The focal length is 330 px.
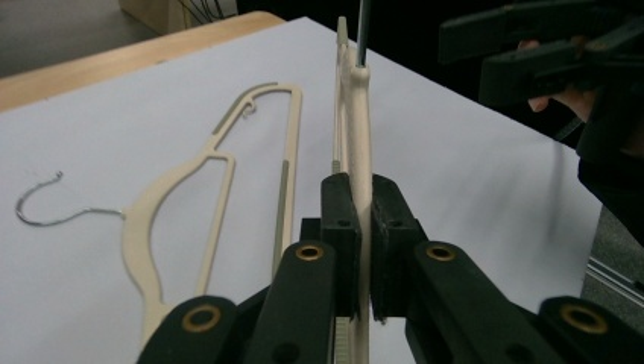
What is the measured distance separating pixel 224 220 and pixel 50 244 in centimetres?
12.0

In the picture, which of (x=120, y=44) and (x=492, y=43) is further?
(x=120, y=44)

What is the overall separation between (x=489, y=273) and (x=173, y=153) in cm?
29.9

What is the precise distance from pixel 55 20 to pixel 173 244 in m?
1.976

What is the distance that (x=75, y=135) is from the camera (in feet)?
1.003

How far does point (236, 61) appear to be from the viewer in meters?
0.437

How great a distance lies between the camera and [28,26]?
4.965 feet

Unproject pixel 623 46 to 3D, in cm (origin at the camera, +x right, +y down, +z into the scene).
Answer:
(13.9, -6.3, 15.2)

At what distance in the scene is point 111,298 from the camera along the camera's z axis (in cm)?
21.5

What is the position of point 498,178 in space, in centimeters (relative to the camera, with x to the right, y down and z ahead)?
(19.1, -0.4, 35.5)

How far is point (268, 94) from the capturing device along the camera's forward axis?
0.397m

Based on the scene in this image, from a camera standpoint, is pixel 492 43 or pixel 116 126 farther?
pixel 116 126

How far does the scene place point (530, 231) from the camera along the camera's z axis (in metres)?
0.310

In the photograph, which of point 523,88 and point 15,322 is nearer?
point 523,88

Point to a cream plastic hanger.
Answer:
(354,143)

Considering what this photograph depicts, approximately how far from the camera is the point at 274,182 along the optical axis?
0.997 feet

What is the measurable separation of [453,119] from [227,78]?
0.948ft

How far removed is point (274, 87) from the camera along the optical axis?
1.323ft
